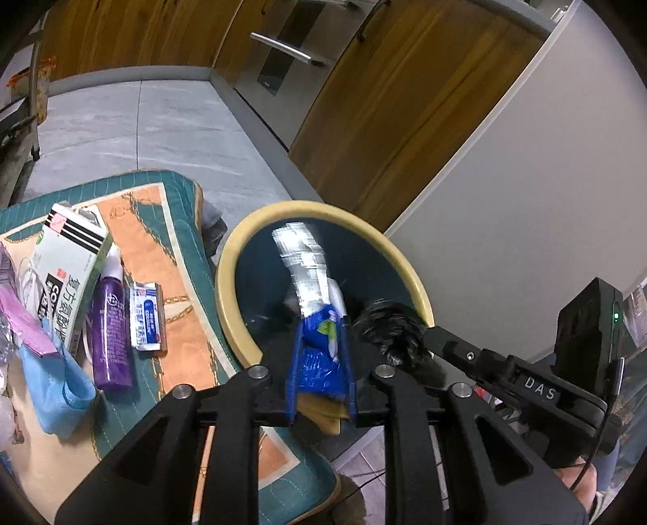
camera-nearest of the point at (271, 394) and the point at (298, 120) = the point at (271, 394)
depth to the point at (208, 404) = 6.3 centimeters
the point at (353, 136) depth = 51.2 centimeters
